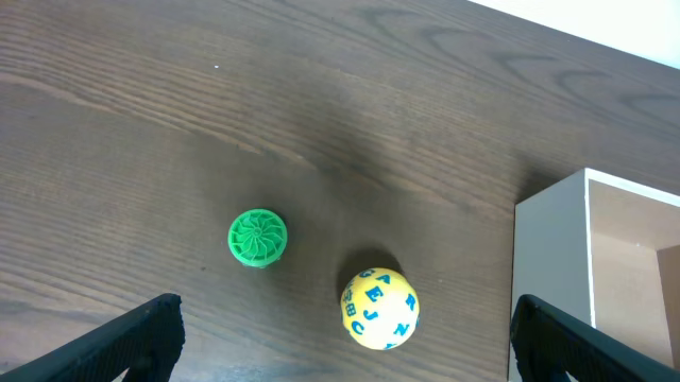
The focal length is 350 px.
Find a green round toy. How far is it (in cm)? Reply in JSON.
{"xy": [258, 232], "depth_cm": 30.8}
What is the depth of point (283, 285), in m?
0.320
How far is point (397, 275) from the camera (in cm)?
28.9
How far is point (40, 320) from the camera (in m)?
0.277
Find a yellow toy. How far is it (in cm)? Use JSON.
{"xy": [380, 307], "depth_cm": 26.5}
